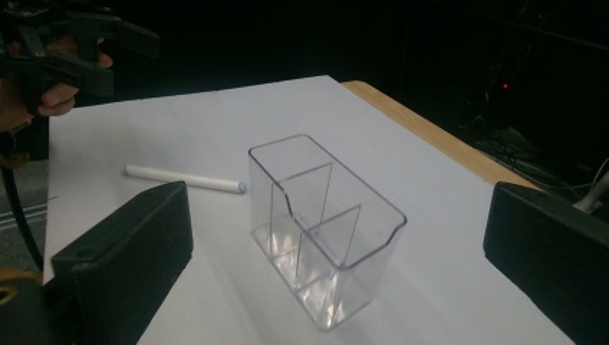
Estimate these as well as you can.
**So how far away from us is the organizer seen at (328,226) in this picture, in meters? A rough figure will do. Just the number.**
0.25

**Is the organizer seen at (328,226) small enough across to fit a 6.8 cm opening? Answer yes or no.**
No

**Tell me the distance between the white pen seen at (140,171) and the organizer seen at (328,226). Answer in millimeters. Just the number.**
246

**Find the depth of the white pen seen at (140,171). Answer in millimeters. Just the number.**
367

